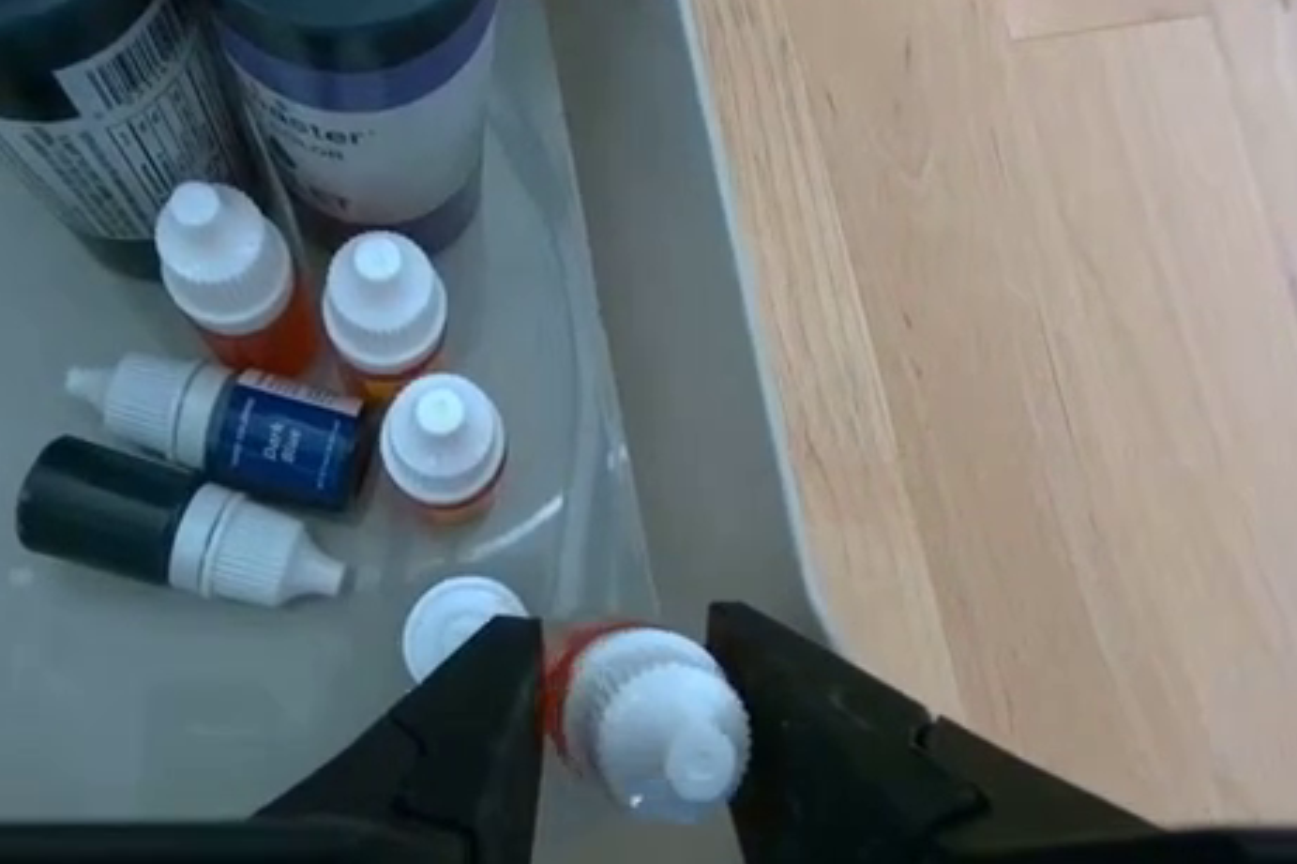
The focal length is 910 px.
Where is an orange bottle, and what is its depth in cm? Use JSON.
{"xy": [237, 291], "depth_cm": 12.5}
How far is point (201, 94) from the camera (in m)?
0.113
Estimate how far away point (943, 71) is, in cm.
18.6
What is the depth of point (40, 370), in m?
0.155
